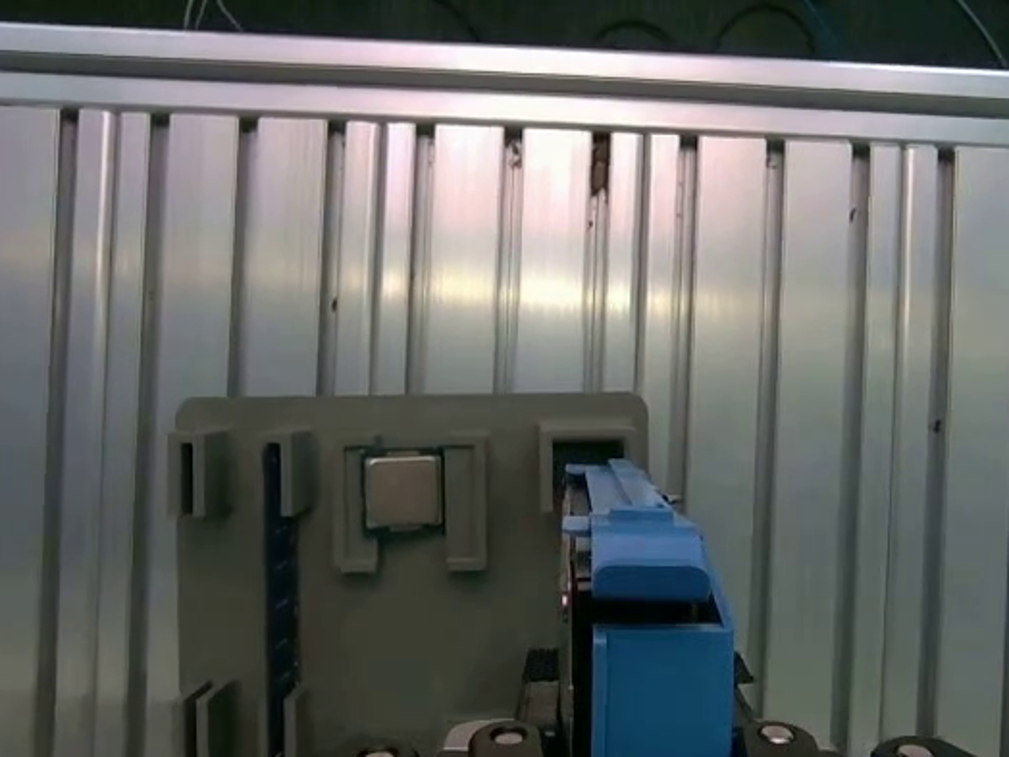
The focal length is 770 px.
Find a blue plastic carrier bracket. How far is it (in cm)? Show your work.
Position in the image: (663, 661)
Opposite edges: (593, 641), (733, 628)
Apparent span = √((733 - 593)² + (641 - 628)²) = 141 px
Physical span ≈ 2.1 cm
Depth = focal length · physical span / apparent span = 770 · 2.1 / 141 = 11.5 cm
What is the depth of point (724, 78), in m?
0.347
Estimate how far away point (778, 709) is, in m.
0.347
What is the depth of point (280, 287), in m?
0.344
